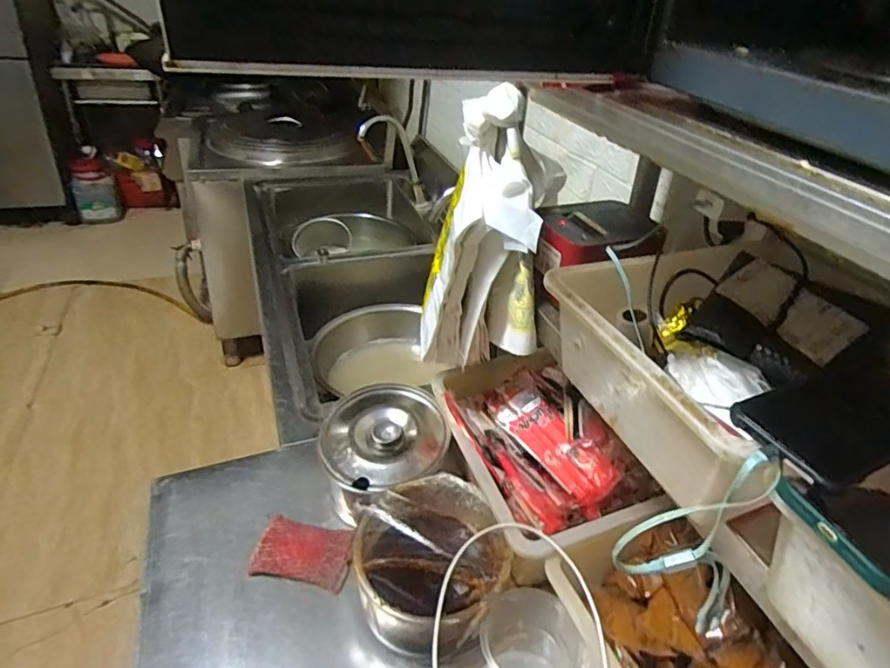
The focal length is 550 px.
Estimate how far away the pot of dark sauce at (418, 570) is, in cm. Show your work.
Endpoints: (428, 476), (428, 659)
True size ≈ 21.4 cm
Apparent size = 659 - 476 = 183 px
Distance = focal length · true size / apparent size = 550 · 21.4 / 183 = 64.3 cm
